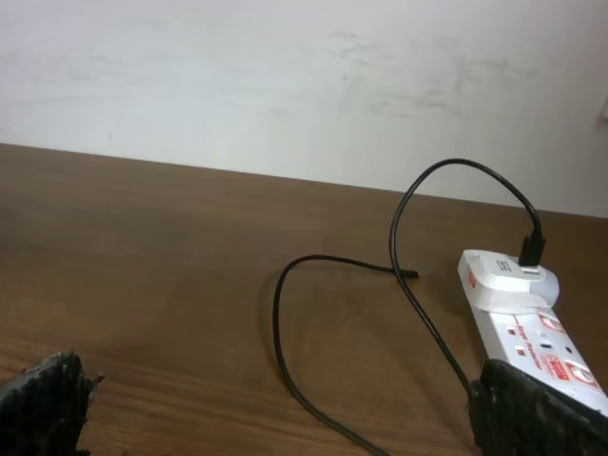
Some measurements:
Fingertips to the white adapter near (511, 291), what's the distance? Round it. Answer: about 0.31 m
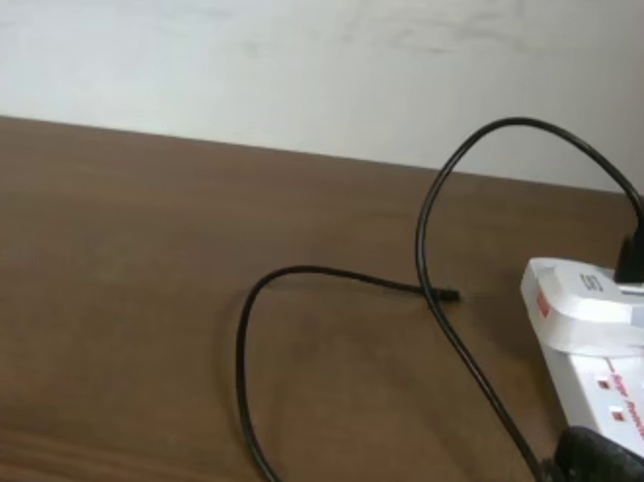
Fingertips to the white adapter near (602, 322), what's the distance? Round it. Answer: about 0.31 m
